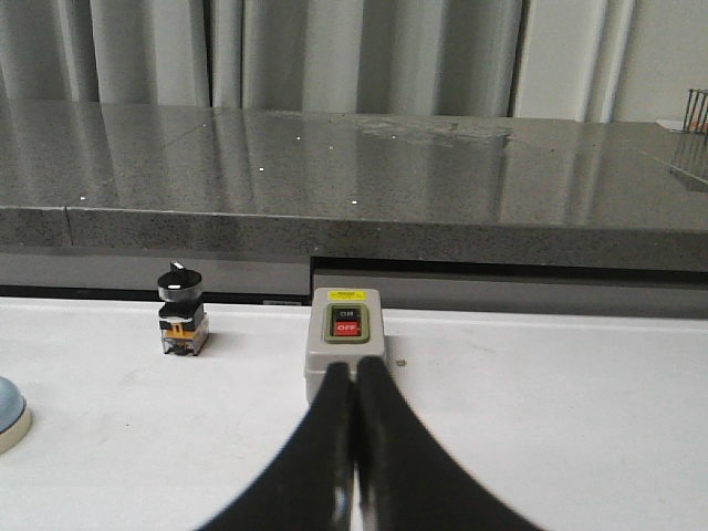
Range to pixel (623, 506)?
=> approximately 33.0cm
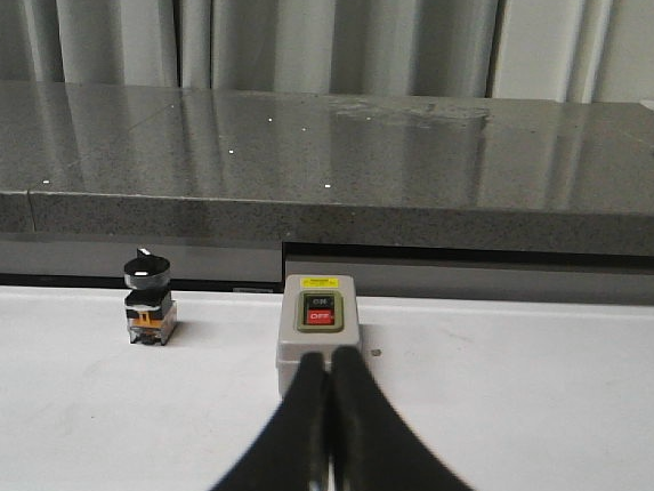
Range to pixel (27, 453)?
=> approximately 34.7cm
